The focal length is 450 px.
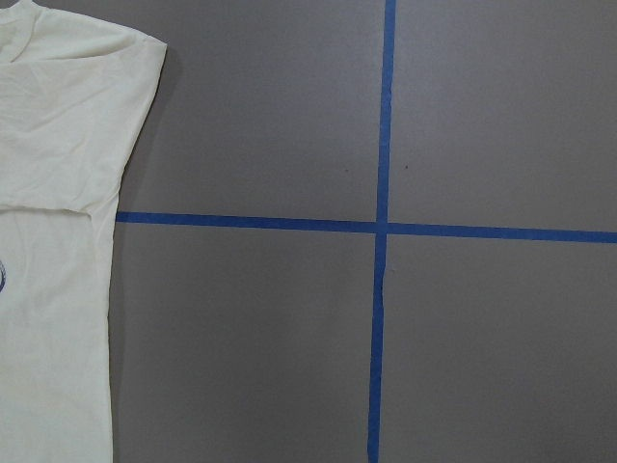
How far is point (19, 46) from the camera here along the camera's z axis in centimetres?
43.3

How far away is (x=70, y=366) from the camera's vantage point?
395mm

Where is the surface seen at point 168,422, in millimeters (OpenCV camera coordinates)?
(-123, 167, 388)

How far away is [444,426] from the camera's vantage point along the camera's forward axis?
0.381m

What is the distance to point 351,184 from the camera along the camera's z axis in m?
0.408

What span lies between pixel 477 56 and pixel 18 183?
1.465ft

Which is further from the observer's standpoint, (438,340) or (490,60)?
(490,60)

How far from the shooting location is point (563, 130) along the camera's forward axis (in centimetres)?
40.7

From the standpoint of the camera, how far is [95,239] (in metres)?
0.405

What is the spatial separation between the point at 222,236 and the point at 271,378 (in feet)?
0.436

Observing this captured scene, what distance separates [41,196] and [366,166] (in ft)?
0.993

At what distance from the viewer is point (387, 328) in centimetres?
39.2

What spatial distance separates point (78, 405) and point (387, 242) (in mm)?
308

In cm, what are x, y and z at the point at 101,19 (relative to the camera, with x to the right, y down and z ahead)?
(-20.3, -20.6, 43.5)

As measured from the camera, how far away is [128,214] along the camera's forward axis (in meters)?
0.411

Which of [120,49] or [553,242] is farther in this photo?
[120,49]

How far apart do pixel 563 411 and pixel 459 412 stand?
89mm

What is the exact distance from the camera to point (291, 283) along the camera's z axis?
1.309ft

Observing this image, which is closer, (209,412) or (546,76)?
(209,412)

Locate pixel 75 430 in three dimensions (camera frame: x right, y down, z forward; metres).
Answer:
(-0.204, 0.175, 0.388)

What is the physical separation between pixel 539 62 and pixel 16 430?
0.577 metres
